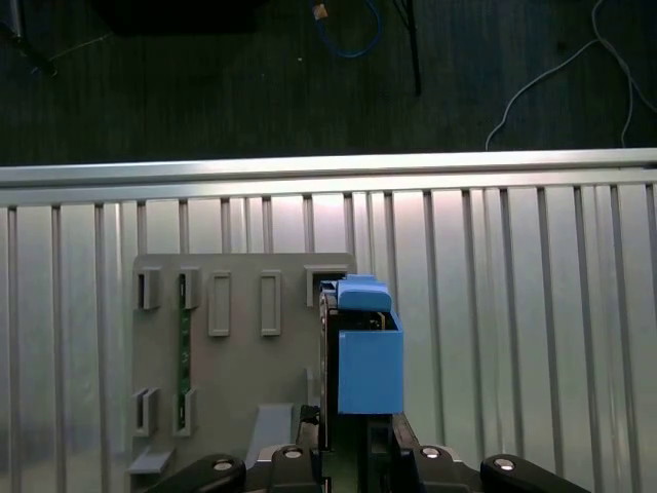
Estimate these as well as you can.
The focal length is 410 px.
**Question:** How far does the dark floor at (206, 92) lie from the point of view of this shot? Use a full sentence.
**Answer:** The dark floor at (206, 92) appears at a camera distance of 1.20 meters.

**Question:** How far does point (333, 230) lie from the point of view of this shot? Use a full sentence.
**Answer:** Point (333, 230) appears at a camera distance of 0.40 meters.

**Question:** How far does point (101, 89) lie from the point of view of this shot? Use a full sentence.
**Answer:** Point (101, 89) appears at a camera distance of 1.18 meters.

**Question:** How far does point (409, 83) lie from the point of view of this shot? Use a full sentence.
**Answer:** Point (409, 83) appears at a camera distance of 1.24 meters.

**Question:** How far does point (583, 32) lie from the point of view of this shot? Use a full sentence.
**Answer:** Point (583, 32) appears at a camera distance of 1.30 meters.

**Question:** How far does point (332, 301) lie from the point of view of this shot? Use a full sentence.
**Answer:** Point (332, 301) appears at a camera distance of 0.13 meters.

